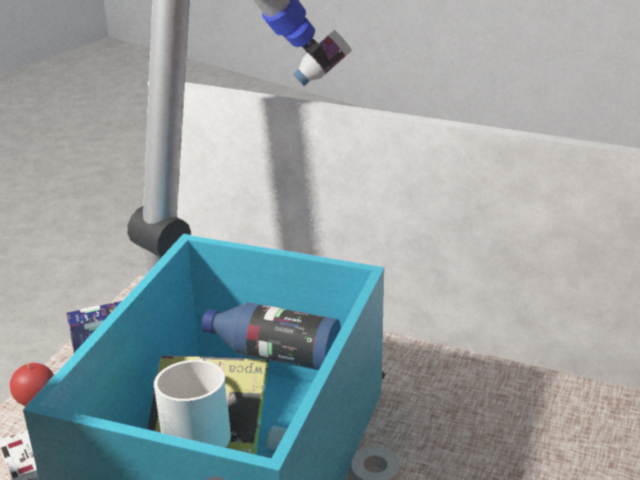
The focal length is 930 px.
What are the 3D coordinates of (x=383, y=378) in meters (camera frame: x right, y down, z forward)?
(0.096, 0.208, 1.401)

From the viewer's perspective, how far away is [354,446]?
1249 mm

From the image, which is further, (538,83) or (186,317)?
(538,83)

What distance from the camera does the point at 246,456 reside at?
950 millimetres

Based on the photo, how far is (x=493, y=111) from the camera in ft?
13.306

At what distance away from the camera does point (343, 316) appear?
130.5 centimetres

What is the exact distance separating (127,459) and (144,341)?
26.7 centimetres

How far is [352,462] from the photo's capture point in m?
1.223

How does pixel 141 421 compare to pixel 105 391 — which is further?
pixel 141 421

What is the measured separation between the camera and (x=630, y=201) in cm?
135.2

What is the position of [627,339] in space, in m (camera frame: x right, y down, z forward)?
(0.484, 0.157, 1.464)

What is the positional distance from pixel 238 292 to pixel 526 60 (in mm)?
2812

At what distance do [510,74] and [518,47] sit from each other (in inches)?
4.94

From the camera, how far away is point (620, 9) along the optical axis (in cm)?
351.8

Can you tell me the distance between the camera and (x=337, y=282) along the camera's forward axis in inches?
50.38

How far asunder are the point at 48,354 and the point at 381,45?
7.219ft

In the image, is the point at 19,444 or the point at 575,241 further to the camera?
the point at 575,241
